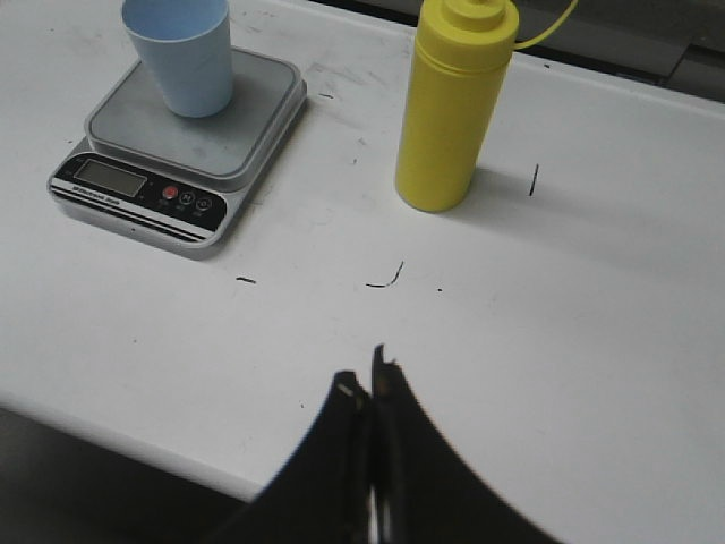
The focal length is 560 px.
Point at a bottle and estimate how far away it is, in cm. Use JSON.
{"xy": [465, 36], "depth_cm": 33.0}
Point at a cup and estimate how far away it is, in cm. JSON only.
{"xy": [189, 62], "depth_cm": 40.0}
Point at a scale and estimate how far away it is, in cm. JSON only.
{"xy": [154, 176], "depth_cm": 44.4}
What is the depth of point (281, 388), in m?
0.380
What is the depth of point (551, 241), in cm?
45.7
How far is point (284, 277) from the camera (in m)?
0.426
